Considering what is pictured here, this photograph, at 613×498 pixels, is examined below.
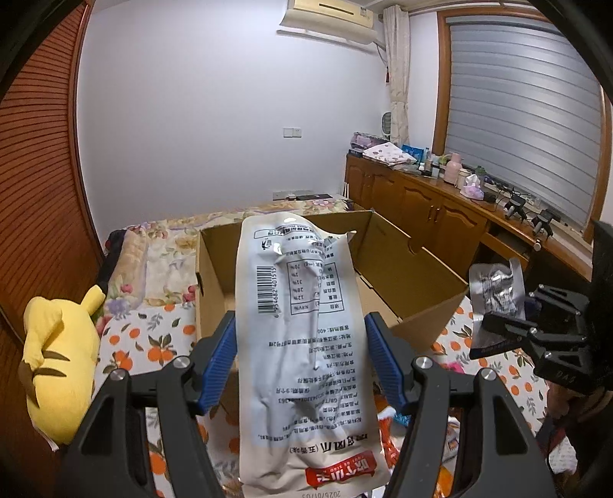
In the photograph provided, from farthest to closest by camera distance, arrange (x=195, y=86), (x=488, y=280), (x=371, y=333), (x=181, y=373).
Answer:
1. (x=195, y=86)
2. (x=488, y=280)
3. (x=371, y=333)
4. (x=181, y=373)

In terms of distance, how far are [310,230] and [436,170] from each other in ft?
6.28

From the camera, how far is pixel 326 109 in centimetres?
188.4

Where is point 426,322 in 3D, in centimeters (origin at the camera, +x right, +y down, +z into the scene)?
(13.4, 7.5, 22.8)

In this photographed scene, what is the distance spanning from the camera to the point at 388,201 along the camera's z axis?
1.83 meters

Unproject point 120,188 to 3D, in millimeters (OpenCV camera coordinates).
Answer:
(-1585, -563, 1503)

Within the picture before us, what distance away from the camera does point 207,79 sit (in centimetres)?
136.5

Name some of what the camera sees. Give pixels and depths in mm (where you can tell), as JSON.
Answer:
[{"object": "yellow plush toy", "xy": [58, 356]}, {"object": "open cardboard box", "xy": [418, 284], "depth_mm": 328}, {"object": "long white snack pouch", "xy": [303, 345], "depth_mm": 104}]

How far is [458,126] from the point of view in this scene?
141.9 centimetres

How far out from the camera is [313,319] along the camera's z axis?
0.363 ft

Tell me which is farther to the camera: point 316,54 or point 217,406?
point 316,54

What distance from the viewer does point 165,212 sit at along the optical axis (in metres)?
1.81

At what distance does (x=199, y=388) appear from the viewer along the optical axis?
2.64 inches

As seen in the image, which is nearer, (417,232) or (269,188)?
(417,232)

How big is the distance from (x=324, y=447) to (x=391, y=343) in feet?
0.19

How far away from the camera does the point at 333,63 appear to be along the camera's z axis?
1.64 metres

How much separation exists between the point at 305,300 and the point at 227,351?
0.146 feet

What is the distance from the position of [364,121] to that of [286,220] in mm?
2431
